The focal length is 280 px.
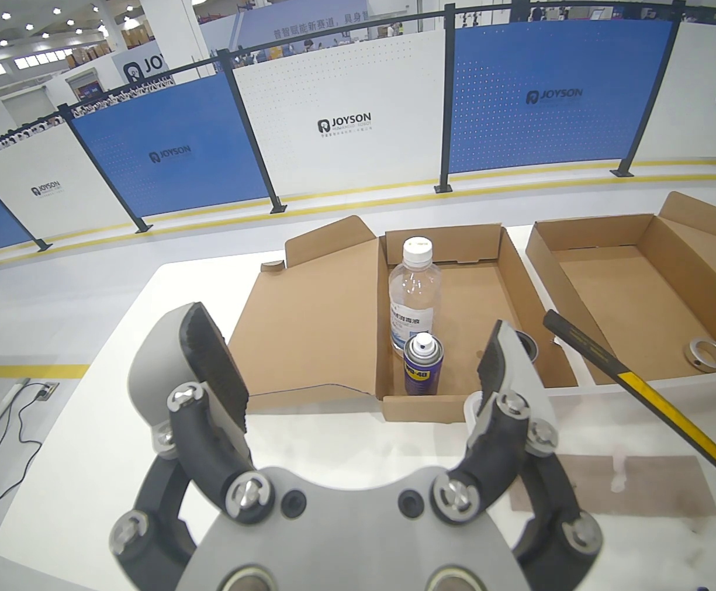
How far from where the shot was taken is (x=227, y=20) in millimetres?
1974

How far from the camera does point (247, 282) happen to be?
1.929 ft

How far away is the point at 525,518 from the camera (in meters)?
0.26

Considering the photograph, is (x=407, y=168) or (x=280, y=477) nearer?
(x=280, y=477)

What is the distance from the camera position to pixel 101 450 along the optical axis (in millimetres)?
367

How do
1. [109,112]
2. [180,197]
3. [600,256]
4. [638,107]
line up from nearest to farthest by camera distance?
[600,256]
[638,107]
[109,112]
[180,197]

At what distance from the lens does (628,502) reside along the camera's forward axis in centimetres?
25.4

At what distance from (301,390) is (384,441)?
0.13m

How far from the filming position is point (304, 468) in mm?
324

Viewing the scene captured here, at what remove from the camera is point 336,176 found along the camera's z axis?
242.1 centimetres

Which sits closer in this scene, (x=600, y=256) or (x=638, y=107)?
(x=600, y=256)

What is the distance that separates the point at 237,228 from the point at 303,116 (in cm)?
103.9

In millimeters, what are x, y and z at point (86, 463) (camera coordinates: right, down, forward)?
(-390, 241, 355)

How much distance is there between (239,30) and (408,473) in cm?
293.1

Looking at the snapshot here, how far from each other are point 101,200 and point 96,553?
3.47 meters

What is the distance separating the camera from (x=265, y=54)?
74.25 inches

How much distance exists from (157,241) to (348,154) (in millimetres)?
1877

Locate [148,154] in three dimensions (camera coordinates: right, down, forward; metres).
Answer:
(-1.775, -1.204, 2.277)

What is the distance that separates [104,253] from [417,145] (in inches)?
115.88

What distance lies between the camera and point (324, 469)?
321 millimetres

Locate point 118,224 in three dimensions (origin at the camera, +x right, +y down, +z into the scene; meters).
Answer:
(-2.531, -0.760, 2.815)

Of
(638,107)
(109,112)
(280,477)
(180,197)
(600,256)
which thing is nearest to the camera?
(280,477)

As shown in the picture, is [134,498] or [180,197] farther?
[180,197]
